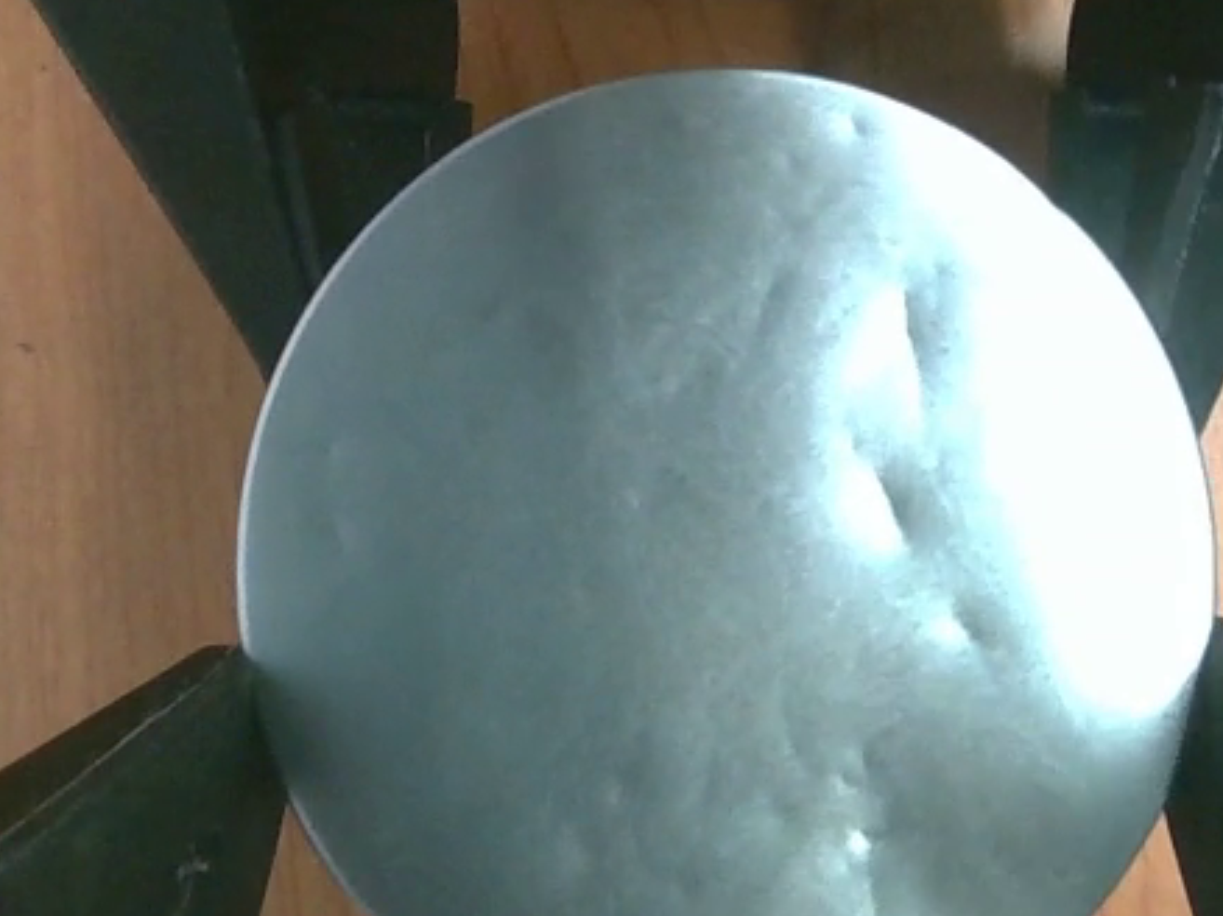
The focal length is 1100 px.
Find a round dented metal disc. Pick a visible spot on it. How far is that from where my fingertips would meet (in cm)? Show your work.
Where the fingertips would meet: at (726, 714), depth ≈ 9.5 cm
Round dented metal disc: at (724, 526), depth ≈ 9.0 cm
Ahead = object depth − fingertip depth = 9.0 − 9.5 = -0.5 cm
Right of the fingertips ≈ 0.0 cm
Down from the fingertips ≈ -1.7 cm
Total distance = √(ahead² + right² + down²) = √((-0.5)² + 0.0² + (-1.7)²) = 1.8 cm
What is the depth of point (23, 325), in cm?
16.9
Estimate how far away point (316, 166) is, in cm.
10.3
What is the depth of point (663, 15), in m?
0.167
